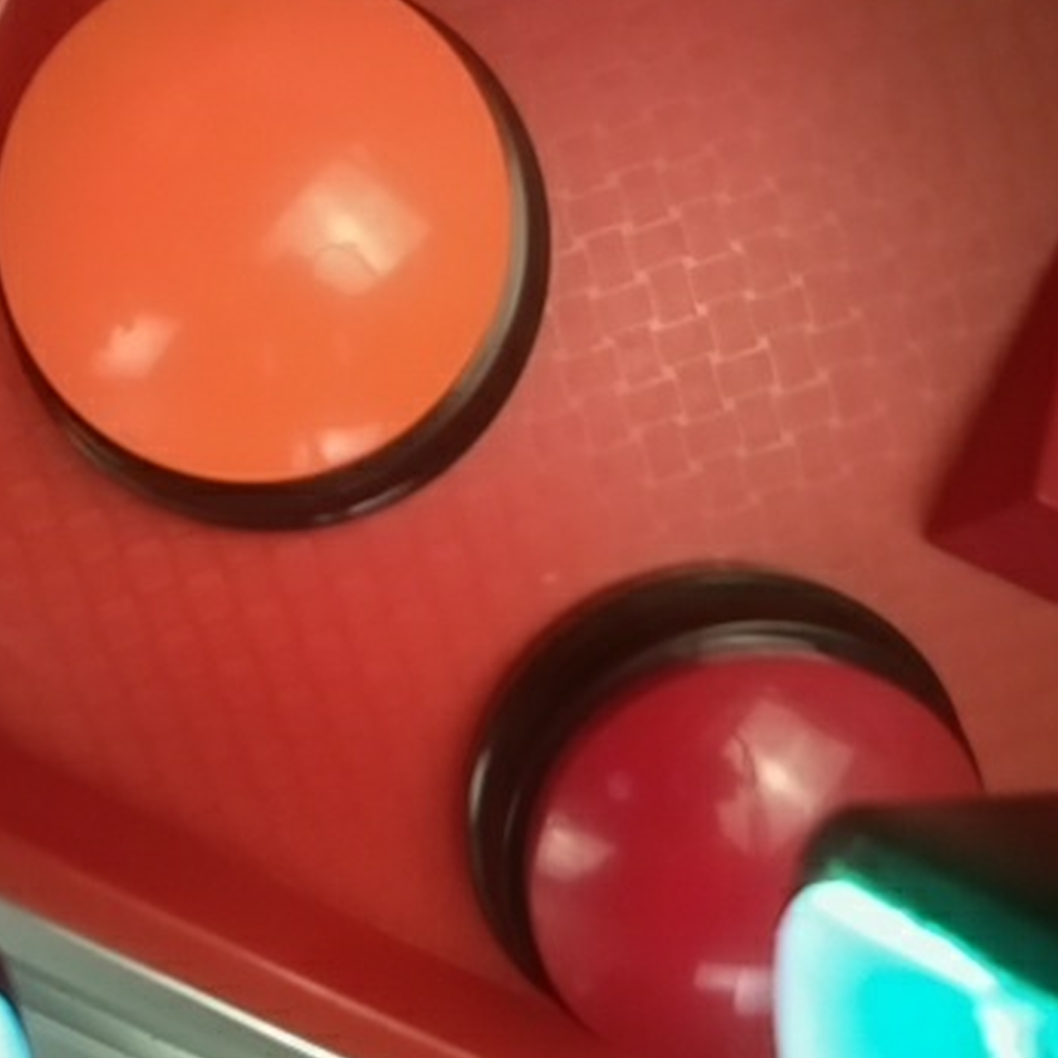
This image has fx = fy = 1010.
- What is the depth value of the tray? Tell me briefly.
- 162 mm from the camera.
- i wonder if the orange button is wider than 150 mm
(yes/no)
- No.
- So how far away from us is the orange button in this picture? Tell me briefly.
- Close to 132 mm.
